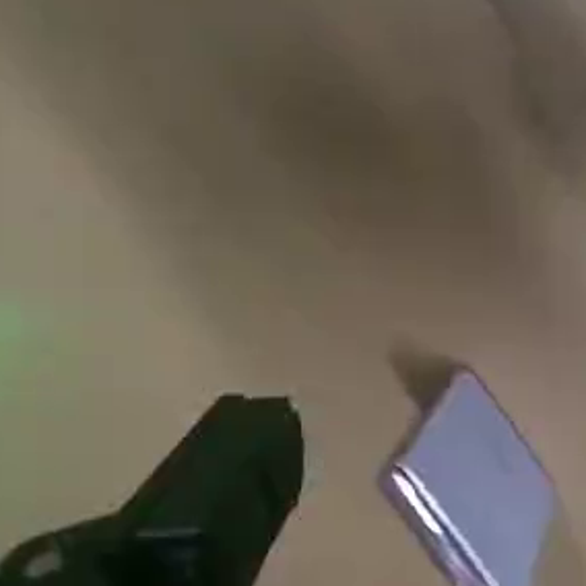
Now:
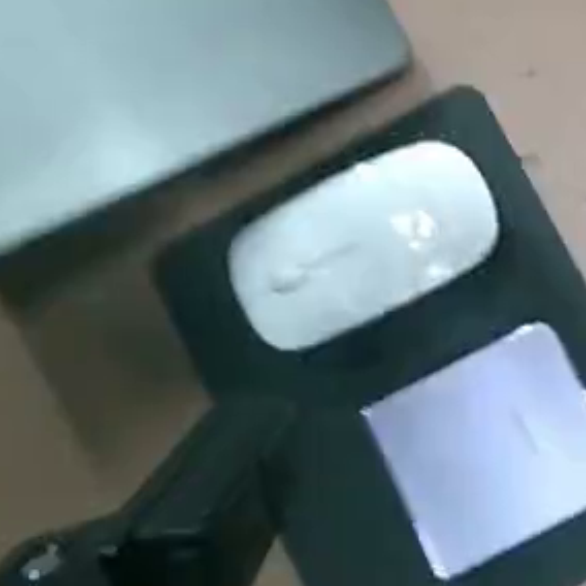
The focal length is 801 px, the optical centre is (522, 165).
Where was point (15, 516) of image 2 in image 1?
[416, 46]
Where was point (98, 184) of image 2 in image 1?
out of view
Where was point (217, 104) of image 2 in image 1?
out of view
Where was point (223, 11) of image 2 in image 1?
out of view
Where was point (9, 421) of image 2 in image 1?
out of view
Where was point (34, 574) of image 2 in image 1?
on the gripper
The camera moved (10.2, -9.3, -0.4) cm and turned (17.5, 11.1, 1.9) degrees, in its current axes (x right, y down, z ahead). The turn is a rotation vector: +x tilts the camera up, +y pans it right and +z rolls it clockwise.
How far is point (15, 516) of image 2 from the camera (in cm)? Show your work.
In image 1: (416, 46)
Lens distortion: too large to triangulate
Depth ≈ 33.3 cm
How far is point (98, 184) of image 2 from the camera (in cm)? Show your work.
In image 1: out of view, so can't triangulate
Depth ≈ 27.8 cm
